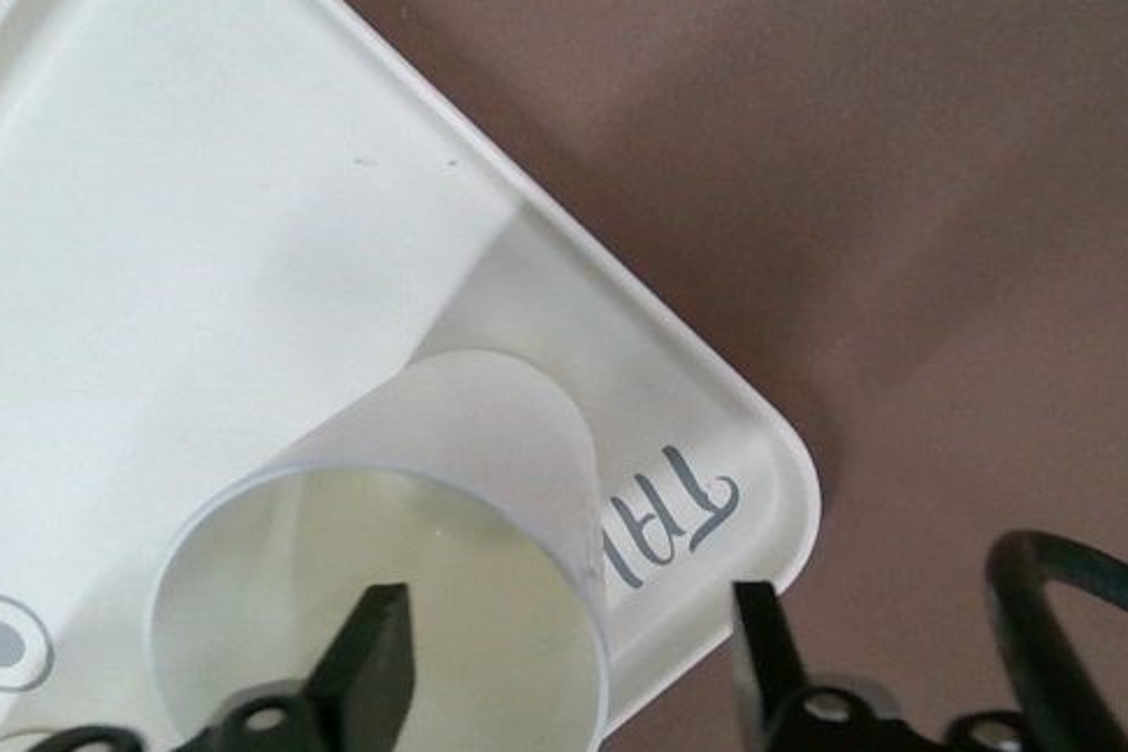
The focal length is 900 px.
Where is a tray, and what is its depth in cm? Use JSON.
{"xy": [182, 210], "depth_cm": 21.1}
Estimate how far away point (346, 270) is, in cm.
21.3
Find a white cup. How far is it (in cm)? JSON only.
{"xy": [258, 574], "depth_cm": 17.1}
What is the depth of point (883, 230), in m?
0.206
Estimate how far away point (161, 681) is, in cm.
14.3
